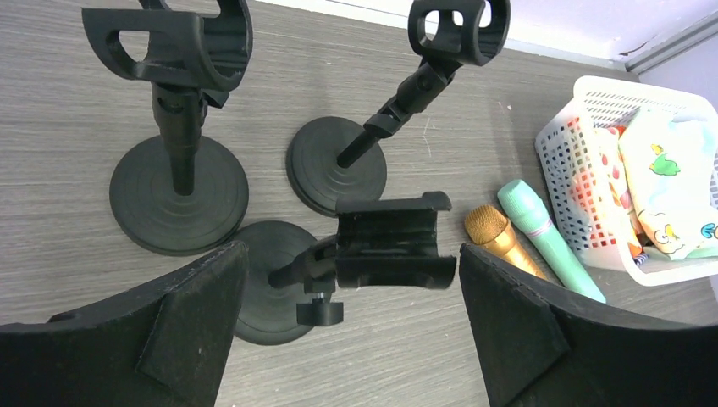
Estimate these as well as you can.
**For alignment with the cream-yellow microphone at <487, 225>, is a rightward move of the end effector required?**
Yes

**Exercise: find the lateral displacement from the fingertips to the stand at <335, 156>. I need it in cm. Count right as positive.**
-2.1

**Tell me which way, left or right, the TCP should go for the mint-green microphone at <524, 208>.**
right

**How much approach distance remains between the fingertips and the cream-yellow microphone at <487, 225>, in cm?**
16.5

**In the direction the gripper is pointing, how far off is the mint-green microphone at <524, 208>, in cm?**
20.3

**how much further does the gripper need to advance to be level with the stand at <335, 156>
I need it in cm.**
20.0

